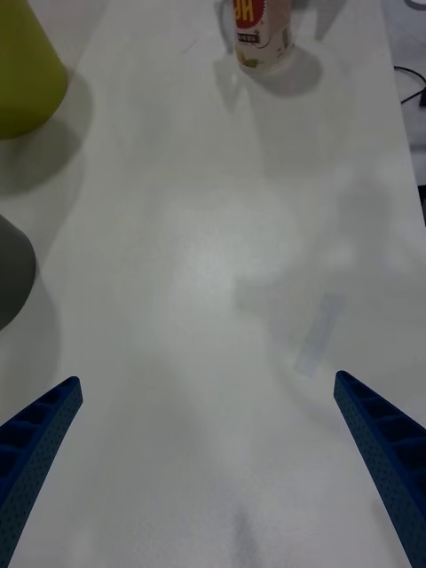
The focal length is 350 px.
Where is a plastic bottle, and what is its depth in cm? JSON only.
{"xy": [260, 33], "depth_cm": 37.1}
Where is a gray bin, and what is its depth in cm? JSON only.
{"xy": [13, 265], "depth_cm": 37.8}
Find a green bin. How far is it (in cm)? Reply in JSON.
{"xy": [26, 71], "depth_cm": 43.0}
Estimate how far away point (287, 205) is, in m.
0.372
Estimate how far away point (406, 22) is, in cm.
141.7
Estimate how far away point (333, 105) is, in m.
0.395
